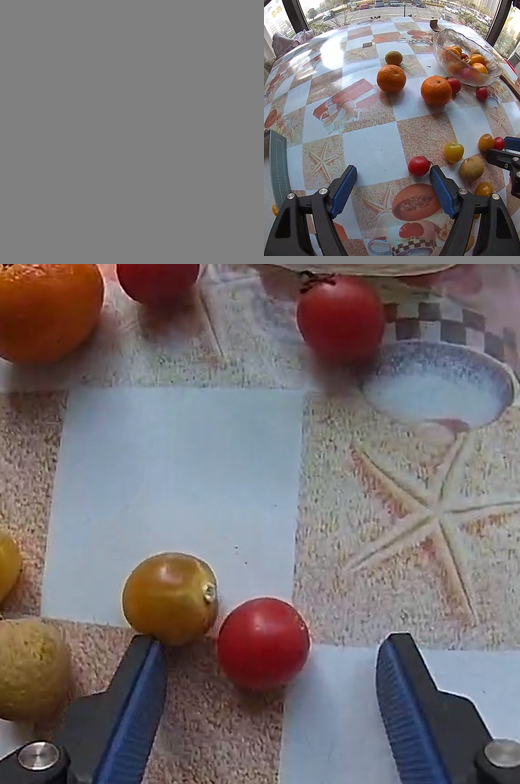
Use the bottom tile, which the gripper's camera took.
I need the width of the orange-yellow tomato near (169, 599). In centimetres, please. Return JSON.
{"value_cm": 2.2}
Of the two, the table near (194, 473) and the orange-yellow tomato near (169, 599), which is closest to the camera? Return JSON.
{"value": "orange-yellow tomato"}
